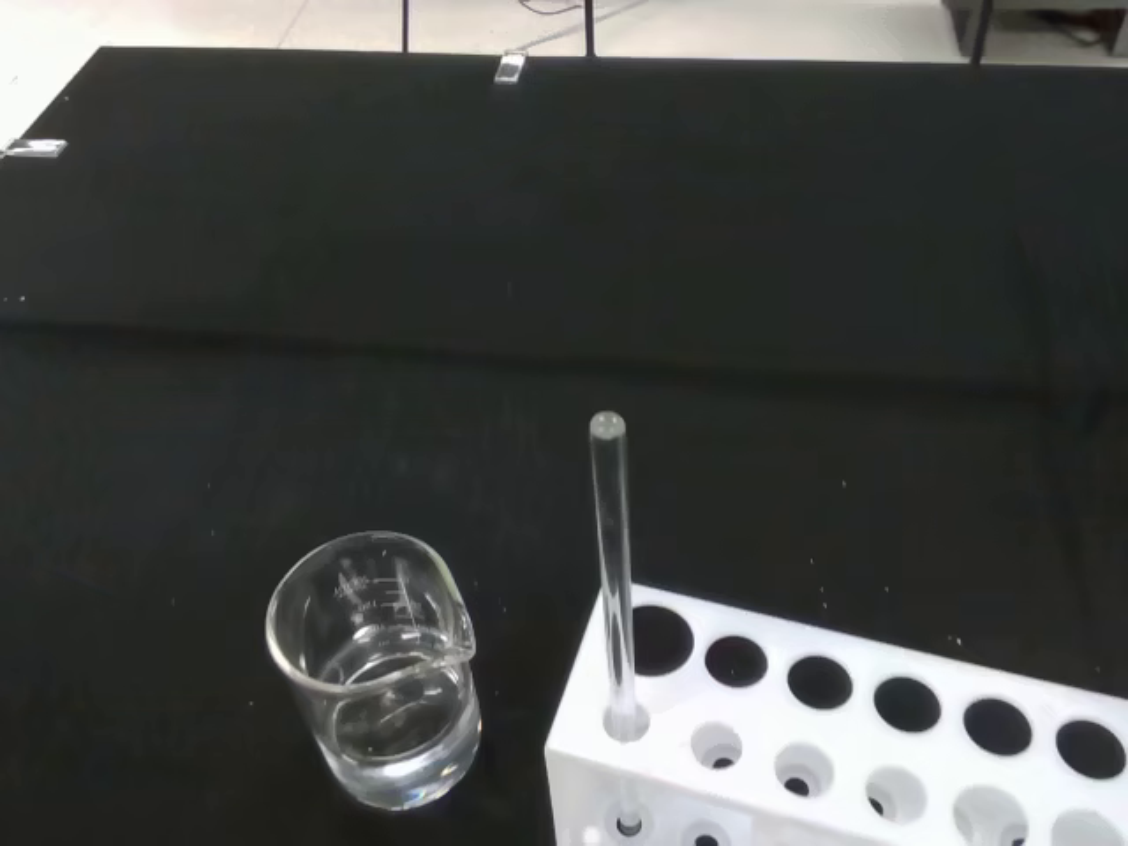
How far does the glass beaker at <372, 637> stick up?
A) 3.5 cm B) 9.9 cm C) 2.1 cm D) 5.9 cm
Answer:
B)
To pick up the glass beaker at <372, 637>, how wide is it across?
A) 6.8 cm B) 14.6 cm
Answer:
A)
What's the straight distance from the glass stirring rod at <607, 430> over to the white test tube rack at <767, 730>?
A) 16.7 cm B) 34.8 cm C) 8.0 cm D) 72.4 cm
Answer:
A)
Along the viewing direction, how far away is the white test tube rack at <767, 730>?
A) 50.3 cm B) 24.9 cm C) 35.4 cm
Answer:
C)
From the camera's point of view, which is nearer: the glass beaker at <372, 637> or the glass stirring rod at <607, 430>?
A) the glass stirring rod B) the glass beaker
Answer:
A)
